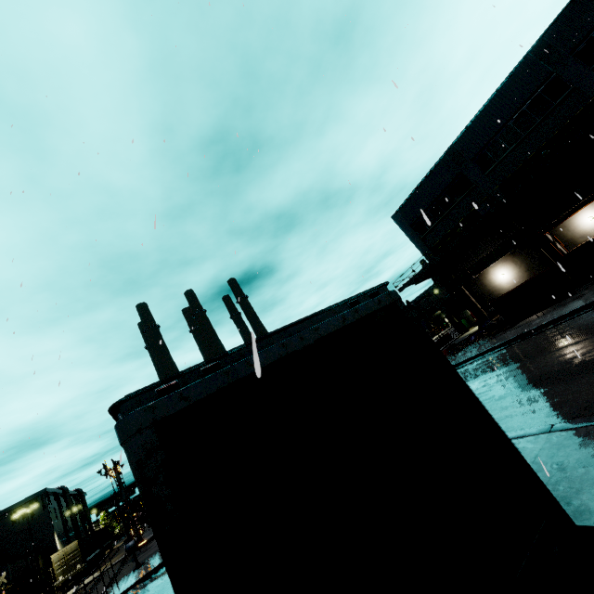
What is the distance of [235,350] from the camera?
7.12ft

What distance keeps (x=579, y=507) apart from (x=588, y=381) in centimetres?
521

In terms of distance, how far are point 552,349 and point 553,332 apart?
2932 millimetres

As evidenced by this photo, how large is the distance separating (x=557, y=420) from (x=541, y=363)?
523 cm

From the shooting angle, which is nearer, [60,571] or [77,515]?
[60,571]

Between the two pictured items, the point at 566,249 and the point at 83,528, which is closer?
the point at 566,249

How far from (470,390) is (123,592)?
2300cm

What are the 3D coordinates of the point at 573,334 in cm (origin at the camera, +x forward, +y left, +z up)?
(1194, -1110, -151)

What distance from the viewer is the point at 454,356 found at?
24.6 m

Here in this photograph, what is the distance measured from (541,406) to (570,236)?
21.4 meters

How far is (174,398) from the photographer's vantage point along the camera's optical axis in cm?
185

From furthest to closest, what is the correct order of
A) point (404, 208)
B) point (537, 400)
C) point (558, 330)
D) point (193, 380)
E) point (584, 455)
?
point (404, 208)
point (558, 330)
point (537, 400)
point (584, 455)
point (193, 380)

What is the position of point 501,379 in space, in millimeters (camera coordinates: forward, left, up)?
(12094, -8333, -3345)

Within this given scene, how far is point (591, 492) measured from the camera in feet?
13.4

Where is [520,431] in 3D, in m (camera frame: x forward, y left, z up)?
(6.72, -5.05, -3.03)

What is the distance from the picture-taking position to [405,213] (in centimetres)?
3206

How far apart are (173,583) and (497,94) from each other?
105 ft

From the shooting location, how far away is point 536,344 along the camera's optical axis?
1370 centimetres

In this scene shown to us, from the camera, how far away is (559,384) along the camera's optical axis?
848 centimetres

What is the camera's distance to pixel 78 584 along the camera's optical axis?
111 feet

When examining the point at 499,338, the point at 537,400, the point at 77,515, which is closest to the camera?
the point at 537,400

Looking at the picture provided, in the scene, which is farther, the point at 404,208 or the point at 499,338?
the point at 404,208

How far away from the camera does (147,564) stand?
19.2m
